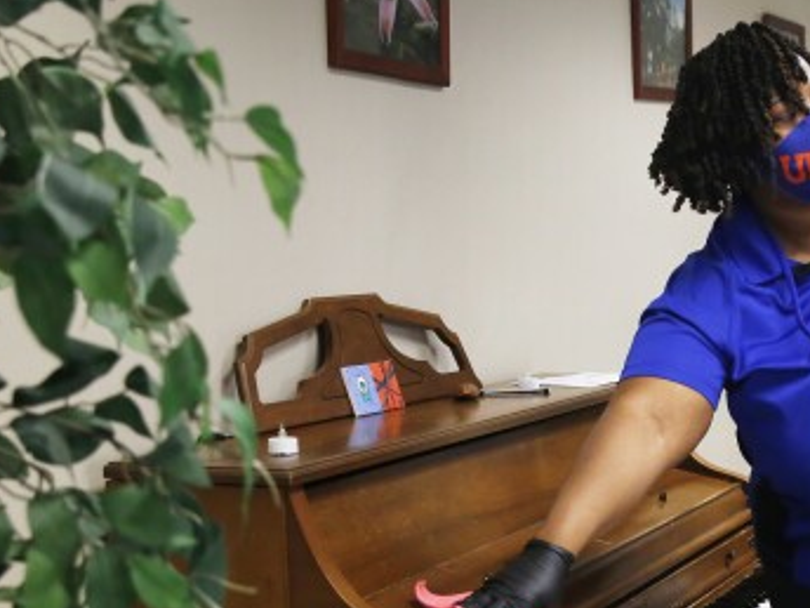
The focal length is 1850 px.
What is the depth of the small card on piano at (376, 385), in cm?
286.1
